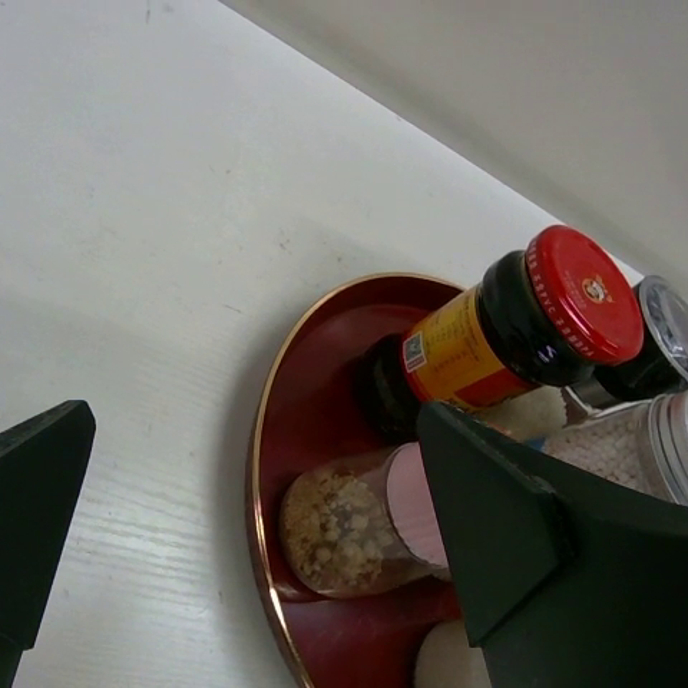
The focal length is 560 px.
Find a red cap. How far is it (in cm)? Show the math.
Location: (585, 294)
Endpoints: (539, 233), (632, 357)
Size in the image = sqrt((632 - 539)**2 + (357 - 233)**2) = 155 px
Real size ~ 6.4 cm
Distance from the camera = focal length * real size / size in the image = 560 * 6.4 / 155 = 23.1 cm
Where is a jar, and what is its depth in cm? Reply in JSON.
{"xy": [553, 311], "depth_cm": 22.2}
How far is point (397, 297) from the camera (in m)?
0.370
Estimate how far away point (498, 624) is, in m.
0.099
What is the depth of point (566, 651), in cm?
7.6
